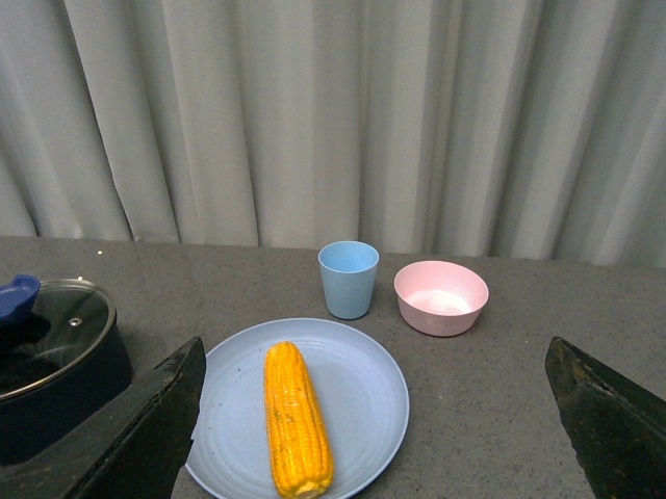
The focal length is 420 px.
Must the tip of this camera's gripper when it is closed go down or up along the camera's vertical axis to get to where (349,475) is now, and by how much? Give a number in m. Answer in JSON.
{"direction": "down", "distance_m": 0.168}

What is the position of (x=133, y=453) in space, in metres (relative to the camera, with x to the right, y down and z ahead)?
(-0.034, 0.034, 0.070)

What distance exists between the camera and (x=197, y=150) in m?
0.616

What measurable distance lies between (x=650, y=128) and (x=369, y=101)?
15.11 inches

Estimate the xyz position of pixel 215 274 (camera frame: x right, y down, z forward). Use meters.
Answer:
(-0.184, 0.032, 0.647)

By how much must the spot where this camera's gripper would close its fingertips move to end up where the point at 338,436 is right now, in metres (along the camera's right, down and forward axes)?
(-0.003, 0.150, 0.292)

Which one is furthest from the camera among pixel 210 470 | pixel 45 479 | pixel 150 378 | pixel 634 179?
pixel 634 179

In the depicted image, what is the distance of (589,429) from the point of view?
0.085 metres

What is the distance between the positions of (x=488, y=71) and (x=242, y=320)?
0.478m

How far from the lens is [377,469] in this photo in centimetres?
34.1

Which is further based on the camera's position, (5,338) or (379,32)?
(379,32)

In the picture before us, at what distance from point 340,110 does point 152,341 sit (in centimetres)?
40.3

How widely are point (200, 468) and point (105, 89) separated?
0.524 metres

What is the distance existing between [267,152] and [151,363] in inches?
13.53

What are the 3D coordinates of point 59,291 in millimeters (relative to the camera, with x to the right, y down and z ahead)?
(-306, 42, 459)

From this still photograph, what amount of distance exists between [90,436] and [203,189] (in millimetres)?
626

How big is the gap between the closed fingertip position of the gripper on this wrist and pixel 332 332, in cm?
40.2

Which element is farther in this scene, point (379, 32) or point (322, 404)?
point (379, 32)

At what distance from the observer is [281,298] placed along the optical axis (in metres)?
0.594

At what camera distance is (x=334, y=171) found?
2.090ft

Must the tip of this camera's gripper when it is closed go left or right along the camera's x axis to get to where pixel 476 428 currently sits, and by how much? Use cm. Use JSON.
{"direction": "right", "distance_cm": 13.2}

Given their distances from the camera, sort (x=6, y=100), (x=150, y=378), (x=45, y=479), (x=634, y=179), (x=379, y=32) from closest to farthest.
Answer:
(x=45, y=479) < (x=150, y=378) < (x=379, y=32) < (x=634, y=179) < (x=6, y=100)

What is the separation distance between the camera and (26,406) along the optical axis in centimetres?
35.2

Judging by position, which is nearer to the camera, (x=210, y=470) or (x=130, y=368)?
(x=210, y=470)

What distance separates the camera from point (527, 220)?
671 millimetres

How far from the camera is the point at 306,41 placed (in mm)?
540

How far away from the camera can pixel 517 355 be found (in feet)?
1.611
